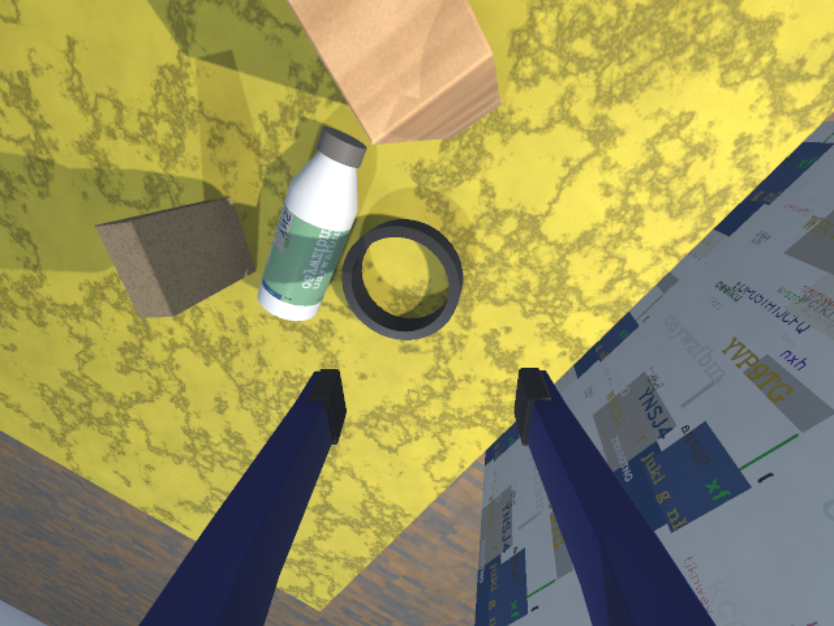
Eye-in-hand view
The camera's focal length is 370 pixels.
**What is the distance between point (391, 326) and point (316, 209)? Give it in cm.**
10.9

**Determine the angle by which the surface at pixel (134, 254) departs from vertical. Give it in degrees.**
90

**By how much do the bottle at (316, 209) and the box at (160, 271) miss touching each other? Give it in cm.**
2.1

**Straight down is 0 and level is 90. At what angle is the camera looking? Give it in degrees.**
28

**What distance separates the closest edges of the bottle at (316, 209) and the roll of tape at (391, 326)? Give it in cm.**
0.5

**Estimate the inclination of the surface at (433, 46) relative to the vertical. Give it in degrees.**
90

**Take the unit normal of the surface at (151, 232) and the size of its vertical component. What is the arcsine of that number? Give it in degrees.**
0

